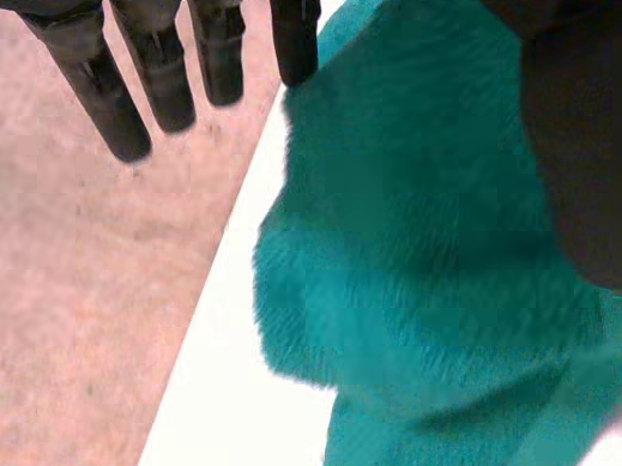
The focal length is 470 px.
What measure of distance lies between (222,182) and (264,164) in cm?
9.2

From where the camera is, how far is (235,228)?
0.692 meters

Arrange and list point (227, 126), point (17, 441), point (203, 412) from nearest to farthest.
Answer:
point (203, 412)
point (17, 441)
point (227, 126)

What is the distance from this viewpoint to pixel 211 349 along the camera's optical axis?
569 mm

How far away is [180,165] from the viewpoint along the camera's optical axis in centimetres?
71.6

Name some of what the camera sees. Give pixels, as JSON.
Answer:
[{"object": "green cloth", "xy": [426, 310]}]

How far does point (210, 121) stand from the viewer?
742 millimetres

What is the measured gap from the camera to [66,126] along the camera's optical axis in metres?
0.649

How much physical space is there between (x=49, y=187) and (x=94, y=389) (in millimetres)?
286

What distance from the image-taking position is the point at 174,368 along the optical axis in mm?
681

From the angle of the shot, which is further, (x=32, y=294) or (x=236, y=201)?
(x=236, y=201)

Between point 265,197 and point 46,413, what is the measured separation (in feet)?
1.358

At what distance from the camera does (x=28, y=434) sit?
0.601 metres

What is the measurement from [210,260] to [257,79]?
308mm

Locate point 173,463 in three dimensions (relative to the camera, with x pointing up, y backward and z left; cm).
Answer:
(-26.7, -52.9, 16.0)

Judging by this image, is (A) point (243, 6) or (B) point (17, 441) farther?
(A) point (243, 6)

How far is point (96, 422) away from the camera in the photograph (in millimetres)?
639

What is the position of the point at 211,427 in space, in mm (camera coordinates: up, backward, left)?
(-200, -473, 102)
